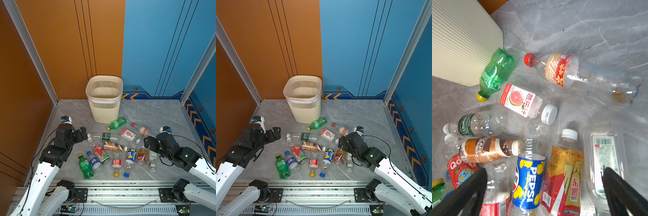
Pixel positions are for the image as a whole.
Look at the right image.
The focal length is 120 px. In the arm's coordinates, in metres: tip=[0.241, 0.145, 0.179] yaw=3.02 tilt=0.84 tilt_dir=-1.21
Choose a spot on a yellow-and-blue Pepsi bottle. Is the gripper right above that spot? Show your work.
Yellow-and-blue Pepsi bottle: pixel (530, 183)
Where the gripper would land: (578, 153)
Error right in the picture ≈ -0.086 m
Error up in the picture ≈ -0.049 m
Picture right, in the arm's axes = (cos(yaw), sin(yaw)) = (cos(3.02), sin(3.02)) = (-0.993, 0.121)
Picture up, in the arm's axes = (-sin(yaw), cos(yaw)) = (-0.121, -0.993)
Move = error right × picture right + error up × picture up = -0.086 × (-0.993, 0.121) + (-0.049) × (-0.121, -0.993) = (0.091, 0.038) m
Target = tip + move = (0.241, 0.145) + (0.091, 0.038) = (0.332, 0.183) m
Length of the move = √(0.091² + 0.038²) = 0.099 m
Lined up (within 0.02 m)? 0.099 ≥ 0.02, so no
